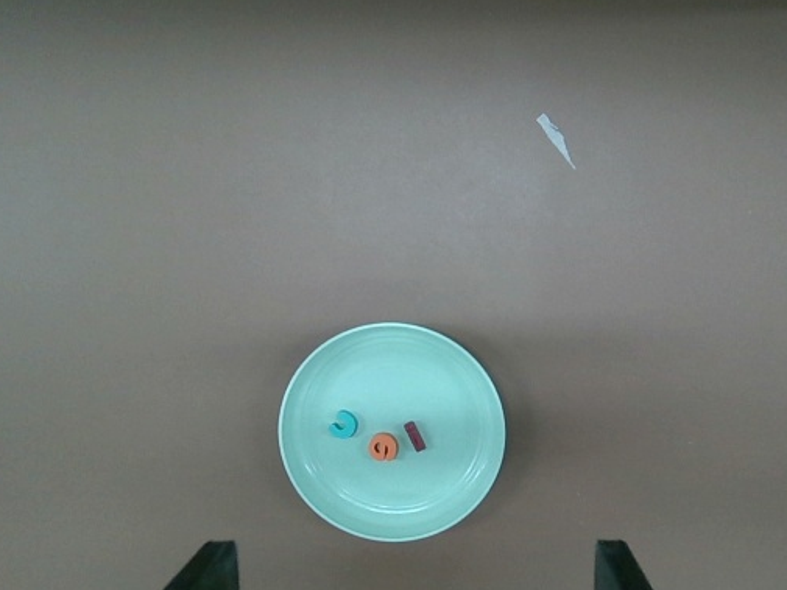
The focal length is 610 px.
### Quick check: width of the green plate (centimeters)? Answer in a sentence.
The physical width of the green plate comes out to 19.6 centimeters.

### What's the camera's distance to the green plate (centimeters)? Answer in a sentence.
From where the picture was taken, the green plate is about 53.8 centimeters away.

